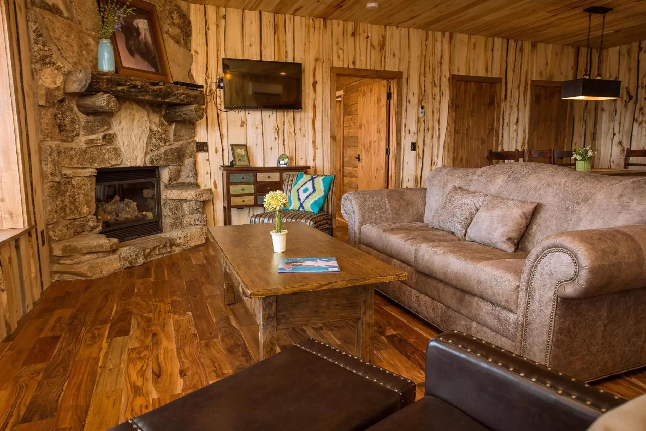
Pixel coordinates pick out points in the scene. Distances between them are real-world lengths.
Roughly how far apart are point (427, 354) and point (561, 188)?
1768 millimetres

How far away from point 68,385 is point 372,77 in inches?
191

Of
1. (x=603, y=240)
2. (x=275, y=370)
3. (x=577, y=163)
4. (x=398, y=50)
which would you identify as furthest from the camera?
(x=398, y=50)

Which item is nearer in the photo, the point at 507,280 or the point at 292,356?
the point at 292,356

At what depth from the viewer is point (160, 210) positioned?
4.66m

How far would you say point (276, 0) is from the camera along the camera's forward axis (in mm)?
4617

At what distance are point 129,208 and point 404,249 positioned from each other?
2953mm

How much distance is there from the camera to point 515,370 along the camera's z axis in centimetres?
98

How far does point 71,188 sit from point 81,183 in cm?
9

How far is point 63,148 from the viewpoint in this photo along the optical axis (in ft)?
11.6

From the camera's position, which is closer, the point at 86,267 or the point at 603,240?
the point at 603,240

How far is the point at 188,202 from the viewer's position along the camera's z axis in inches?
186

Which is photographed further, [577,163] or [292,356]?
[577,163]

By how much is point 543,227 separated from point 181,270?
284 centimetres

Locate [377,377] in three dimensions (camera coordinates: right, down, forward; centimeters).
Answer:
(15, 45, 120)

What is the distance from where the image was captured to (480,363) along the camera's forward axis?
3.37 feet

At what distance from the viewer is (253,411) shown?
1037mm

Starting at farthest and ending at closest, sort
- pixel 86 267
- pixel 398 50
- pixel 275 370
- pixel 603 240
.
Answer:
pixel 398 50
pixel 86 267
pixel 603 240
pixel 275 370

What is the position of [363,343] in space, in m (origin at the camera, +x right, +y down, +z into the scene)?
(0.18, 0.58, 1.98)

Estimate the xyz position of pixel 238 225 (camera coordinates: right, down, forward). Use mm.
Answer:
(-591, 70, 3064)

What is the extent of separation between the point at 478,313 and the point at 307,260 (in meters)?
0.88

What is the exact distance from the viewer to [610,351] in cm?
190

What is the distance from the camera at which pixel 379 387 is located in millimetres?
1158
